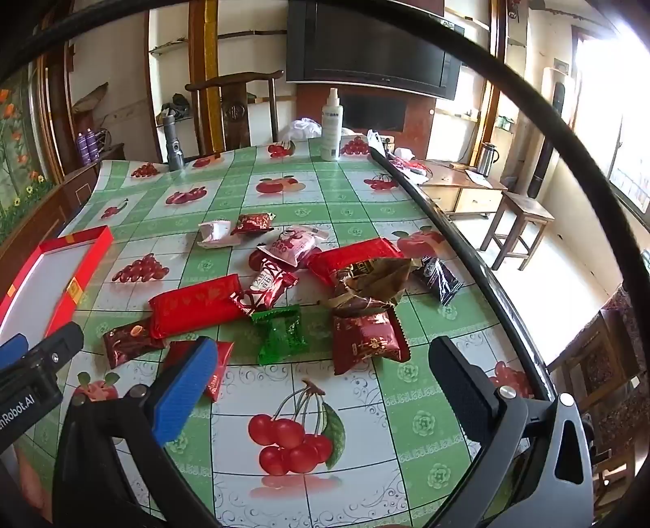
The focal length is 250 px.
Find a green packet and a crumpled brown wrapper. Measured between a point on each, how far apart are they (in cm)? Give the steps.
Green packet: pixel (280, 333), depth ~ 19.6 cm
Crumpled brown wrapper: pixel (372, 284), depth ~ 20.9 cm
Difference in the image plane ~ 8.5 cm
Depth difference = 20.9 - 19.6 = 1.3 cm
Total distance = sqrt(difference in the image plane**2 + depth difference**2) = sqrt(8.5**2 + 1.3**2) = 8.6 cm
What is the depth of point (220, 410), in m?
0.159
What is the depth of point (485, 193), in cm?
162.1
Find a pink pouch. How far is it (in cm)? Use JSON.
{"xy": [293, 246], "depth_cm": 27.3}
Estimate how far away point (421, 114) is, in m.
1.534
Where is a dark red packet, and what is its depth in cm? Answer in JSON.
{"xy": [368, 339], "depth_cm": 18.3}
